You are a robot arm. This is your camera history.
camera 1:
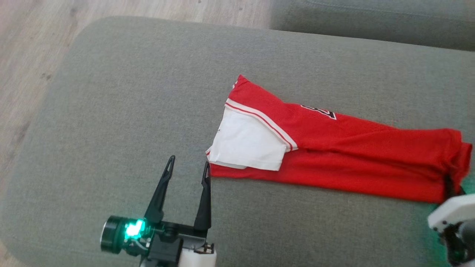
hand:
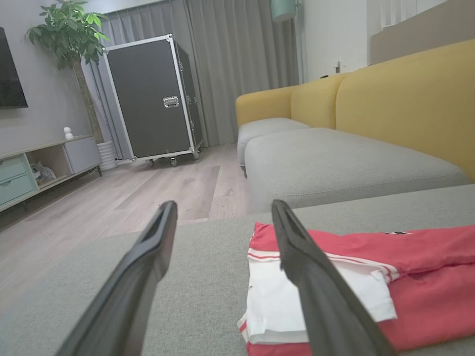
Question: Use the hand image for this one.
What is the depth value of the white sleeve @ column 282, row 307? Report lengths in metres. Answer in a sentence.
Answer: Seen from the camera, the white sleeve @ column 282, row 307 lies at a depth of 0.21 m.

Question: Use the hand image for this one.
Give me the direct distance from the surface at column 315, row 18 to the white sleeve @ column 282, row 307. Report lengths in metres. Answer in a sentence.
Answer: Going straight from the surface at column 315, row 18 to the white sleeve @ column 282, row 307 covers 3.04 m.

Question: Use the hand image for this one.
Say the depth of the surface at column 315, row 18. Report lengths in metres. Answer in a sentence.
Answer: Looking through the camera, the surface at column 315, row 18 is about 2.57 m away.

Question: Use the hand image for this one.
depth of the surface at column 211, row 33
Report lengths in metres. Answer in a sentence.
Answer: The z-distance from the camera to the surface at column 211, row 33 is 3.30 m.

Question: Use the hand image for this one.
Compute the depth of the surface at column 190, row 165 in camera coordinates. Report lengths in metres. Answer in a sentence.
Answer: The distance from the camera to the surface at column 190, row 165 comes out to 2.66 m.

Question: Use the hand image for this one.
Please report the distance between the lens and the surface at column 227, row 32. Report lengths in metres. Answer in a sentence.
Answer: The distance between the lens and the surface at column 227, row 32 is 3.31 m.

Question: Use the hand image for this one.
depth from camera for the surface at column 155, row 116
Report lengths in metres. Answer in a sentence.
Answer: The scene depth at the surface at column 155, row 116 is 2.50 m.

